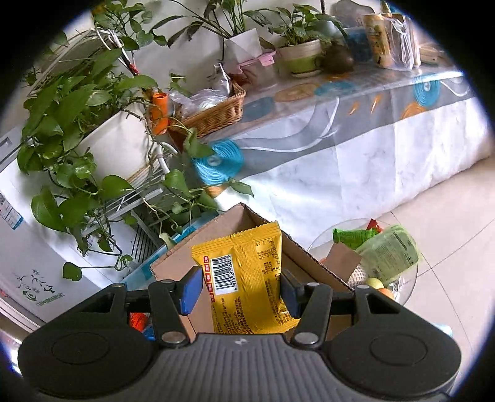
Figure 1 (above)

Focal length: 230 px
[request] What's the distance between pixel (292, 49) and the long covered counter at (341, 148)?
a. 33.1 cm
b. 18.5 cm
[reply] a. 33.1 cm
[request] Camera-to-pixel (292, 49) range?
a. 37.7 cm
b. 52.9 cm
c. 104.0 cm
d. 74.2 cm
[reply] b. 52.9 cm
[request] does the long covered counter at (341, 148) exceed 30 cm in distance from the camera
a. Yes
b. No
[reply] a. Yes
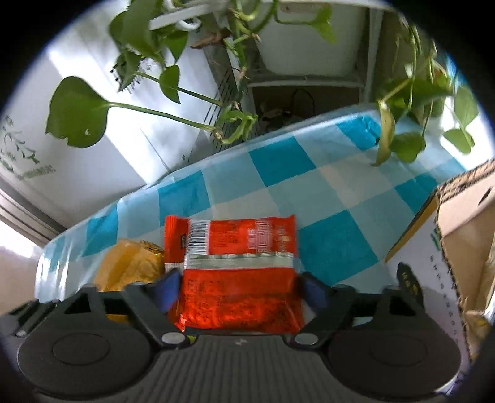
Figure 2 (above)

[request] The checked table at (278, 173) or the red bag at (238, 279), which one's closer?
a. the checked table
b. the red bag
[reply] b. the red bag
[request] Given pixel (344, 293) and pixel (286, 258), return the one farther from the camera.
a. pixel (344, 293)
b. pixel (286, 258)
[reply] b. pixel (286, 258)
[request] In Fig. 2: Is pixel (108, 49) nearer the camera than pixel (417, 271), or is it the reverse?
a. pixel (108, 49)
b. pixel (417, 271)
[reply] b. pixel (417, 271)
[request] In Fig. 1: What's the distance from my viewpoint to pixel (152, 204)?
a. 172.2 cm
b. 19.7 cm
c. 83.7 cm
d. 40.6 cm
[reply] d. 40.6 cm
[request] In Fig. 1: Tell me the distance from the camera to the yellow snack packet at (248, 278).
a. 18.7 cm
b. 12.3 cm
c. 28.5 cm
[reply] b. 12.3 cm
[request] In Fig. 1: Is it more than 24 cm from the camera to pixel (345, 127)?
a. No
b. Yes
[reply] b. Yes
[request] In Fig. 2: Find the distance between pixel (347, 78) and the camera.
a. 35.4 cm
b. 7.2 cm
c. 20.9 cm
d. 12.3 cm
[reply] a. 35.4 cm
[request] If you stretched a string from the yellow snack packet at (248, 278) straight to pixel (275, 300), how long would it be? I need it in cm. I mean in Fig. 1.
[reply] 2.0 cm.
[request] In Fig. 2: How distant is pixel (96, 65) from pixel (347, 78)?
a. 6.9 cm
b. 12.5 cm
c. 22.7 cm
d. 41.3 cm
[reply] d. 41.3 cm
